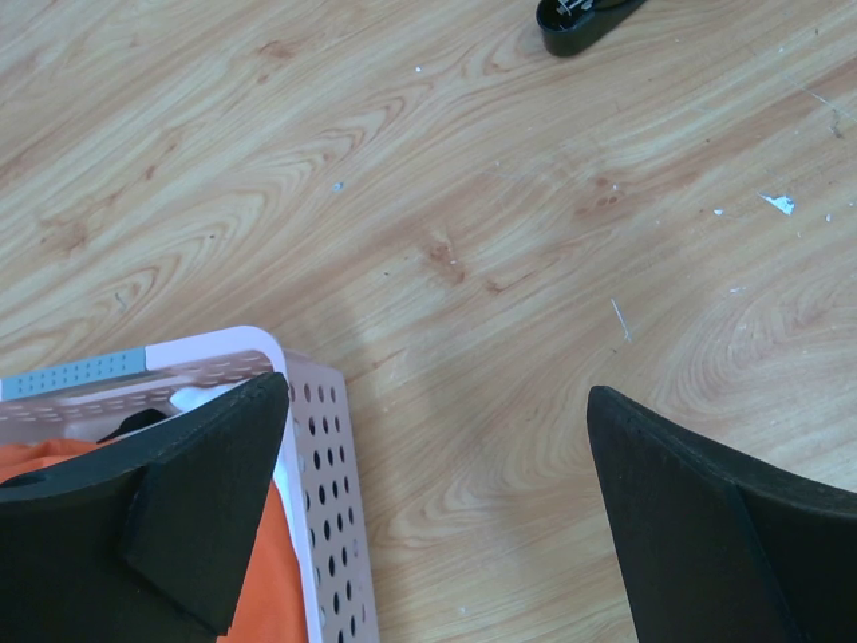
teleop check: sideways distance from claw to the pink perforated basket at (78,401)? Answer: left 0.181 metres
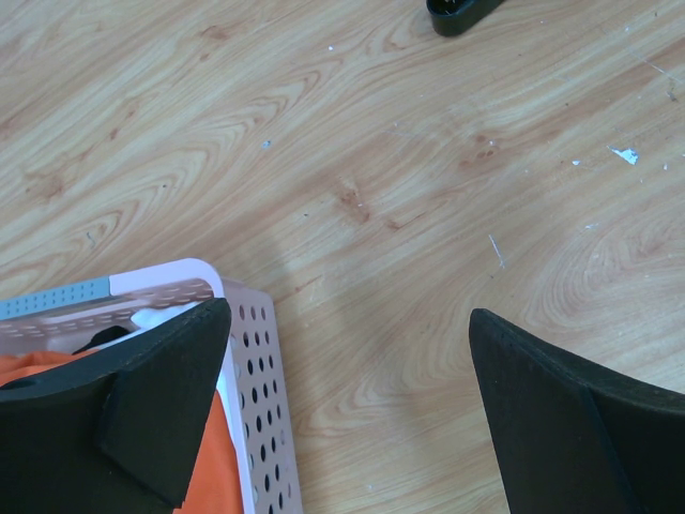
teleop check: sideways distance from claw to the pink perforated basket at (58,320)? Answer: left 0.178 metres
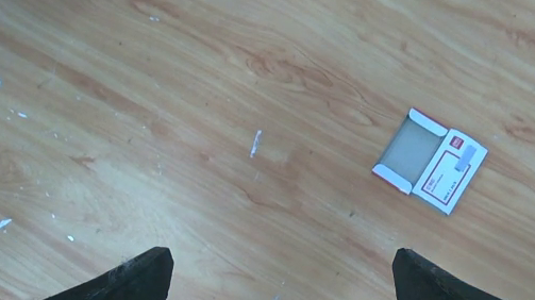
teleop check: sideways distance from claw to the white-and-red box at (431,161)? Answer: right 0.123 metres
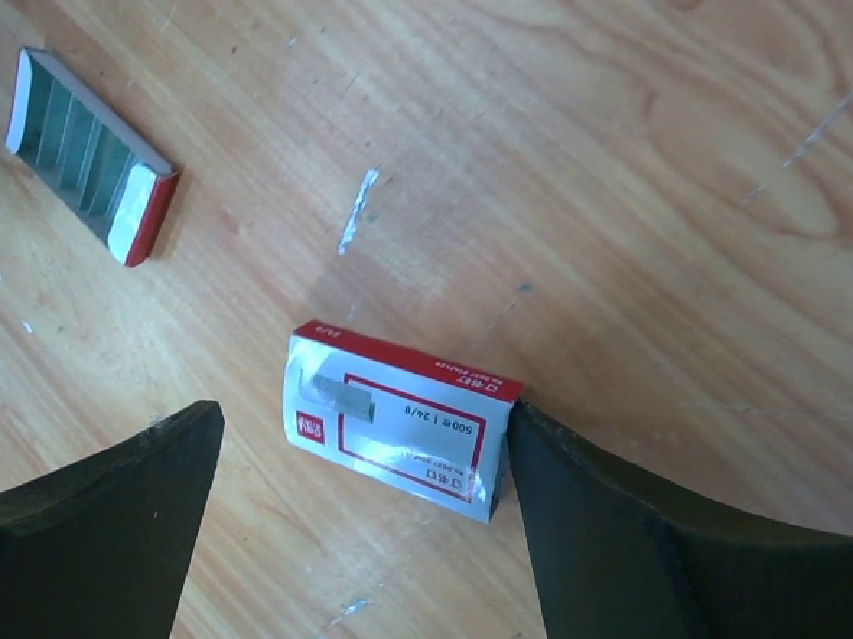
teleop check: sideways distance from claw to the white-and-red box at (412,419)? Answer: right 0.013 metres
